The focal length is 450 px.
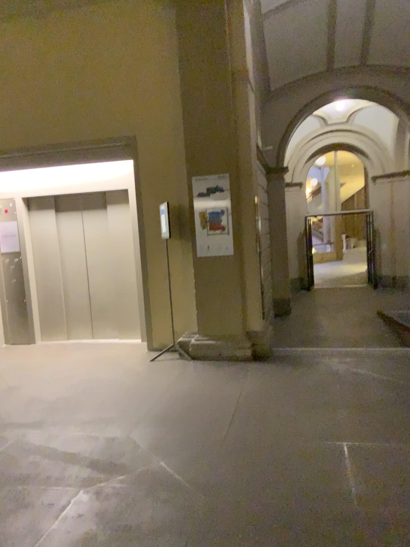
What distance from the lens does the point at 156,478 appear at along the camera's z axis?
8.71ft

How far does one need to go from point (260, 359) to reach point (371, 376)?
120 centimetres

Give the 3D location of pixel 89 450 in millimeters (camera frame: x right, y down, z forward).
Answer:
(-770, 1233, 3051)

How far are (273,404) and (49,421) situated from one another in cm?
179

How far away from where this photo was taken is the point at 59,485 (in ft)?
8.71

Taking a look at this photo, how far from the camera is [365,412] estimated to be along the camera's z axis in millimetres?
3371

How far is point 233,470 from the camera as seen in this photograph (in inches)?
106

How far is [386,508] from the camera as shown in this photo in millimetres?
2256

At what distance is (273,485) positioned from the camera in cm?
251

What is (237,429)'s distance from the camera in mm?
3223

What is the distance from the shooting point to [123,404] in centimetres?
385

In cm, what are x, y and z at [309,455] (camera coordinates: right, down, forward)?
(65, 116, 280)

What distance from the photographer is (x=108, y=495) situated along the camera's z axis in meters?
2.51

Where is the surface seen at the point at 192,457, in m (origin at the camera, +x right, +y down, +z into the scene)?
(-0.08, 1.20, 2.87)
